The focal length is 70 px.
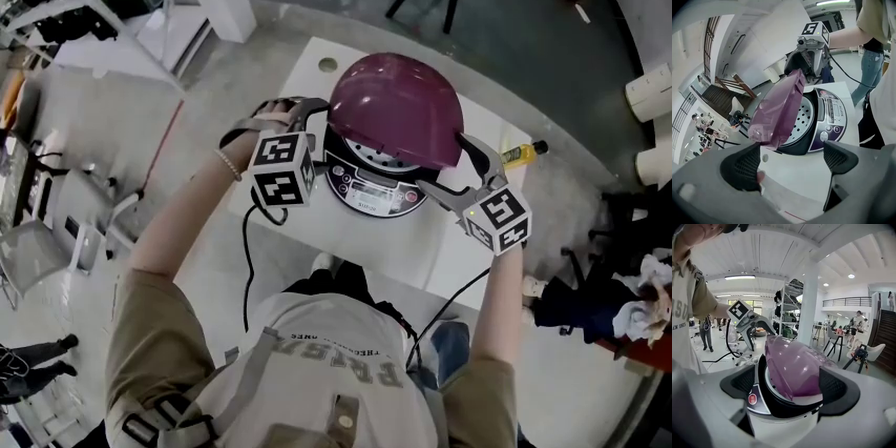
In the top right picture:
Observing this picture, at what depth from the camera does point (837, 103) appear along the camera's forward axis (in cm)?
15.4

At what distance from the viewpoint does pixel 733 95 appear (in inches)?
121.91

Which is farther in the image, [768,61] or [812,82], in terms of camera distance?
[768,61]

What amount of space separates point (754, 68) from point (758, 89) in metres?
1.17

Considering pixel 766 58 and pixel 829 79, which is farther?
pixel 766 58

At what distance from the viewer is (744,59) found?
2.60 meters

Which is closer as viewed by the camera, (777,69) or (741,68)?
(777,69)

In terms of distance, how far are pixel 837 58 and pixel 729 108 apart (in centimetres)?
571.9

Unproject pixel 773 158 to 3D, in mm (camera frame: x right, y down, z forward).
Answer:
(-70, 297, 369)

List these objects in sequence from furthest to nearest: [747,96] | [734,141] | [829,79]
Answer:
1. [747,96]
2. [734,141]
3. [829,79]

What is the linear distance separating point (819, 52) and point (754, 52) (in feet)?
11.54

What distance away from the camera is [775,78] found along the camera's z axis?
260.0 cm

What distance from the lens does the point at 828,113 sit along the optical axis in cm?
14.4

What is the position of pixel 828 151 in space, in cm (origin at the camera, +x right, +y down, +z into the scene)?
(5.3, 4.8, 6.2)

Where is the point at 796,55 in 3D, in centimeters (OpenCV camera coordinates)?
(4.1, -20.1, 18.6)

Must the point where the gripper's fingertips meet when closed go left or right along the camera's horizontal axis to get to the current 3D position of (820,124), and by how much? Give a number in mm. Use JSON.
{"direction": "right", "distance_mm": 63}

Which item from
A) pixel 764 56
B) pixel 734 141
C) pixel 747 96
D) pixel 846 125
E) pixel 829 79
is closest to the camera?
pixel 846 125

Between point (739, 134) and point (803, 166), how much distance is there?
83.58 inches

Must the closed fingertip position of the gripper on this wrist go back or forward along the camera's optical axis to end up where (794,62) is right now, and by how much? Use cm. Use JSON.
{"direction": "forward", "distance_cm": 9.3}

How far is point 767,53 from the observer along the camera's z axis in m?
2.14

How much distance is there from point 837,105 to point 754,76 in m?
4.34

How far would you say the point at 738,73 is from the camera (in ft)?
11.72

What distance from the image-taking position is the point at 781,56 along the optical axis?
7.013 ft

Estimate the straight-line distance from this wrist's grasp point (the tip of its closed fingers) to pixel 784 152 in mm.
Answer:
92

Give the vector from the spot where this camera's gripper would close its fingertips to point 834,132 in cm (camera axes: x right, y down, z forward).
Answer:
(9.2, -0.3, 0.9)

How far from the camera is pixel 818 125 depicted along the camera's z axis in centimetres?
13.8

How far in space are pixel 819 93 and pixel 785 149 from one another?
0.20 meters
